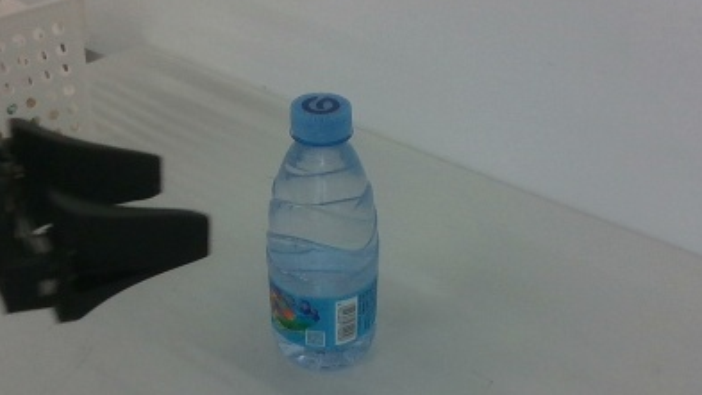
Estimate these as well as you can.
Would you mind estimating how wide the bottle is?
Side to side, the width of the bottle is about 2.4 inches.
